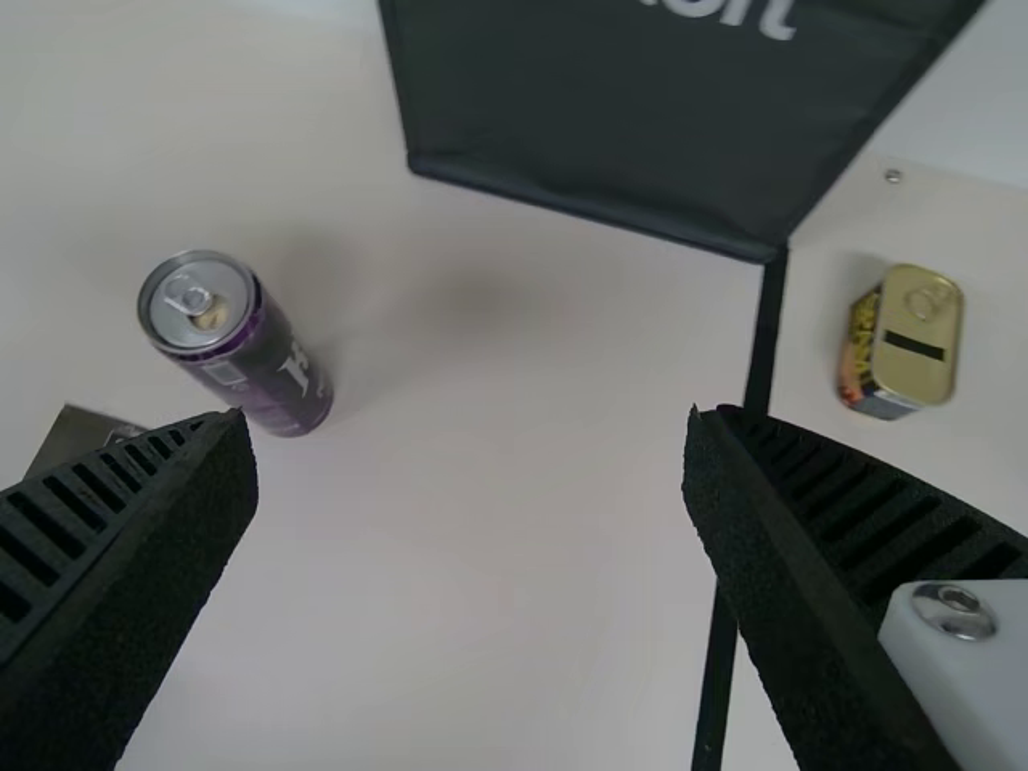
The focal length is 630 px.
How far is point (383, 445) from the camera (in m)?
0.424
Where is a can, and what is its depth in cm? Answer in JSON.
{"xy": [209, 314], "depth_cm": 29.2}
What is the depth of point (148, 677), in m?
0.079
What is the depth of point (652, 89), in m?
0.368
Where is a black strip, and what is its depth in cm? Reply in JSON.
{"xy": [712, 723], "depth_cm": 37.7}
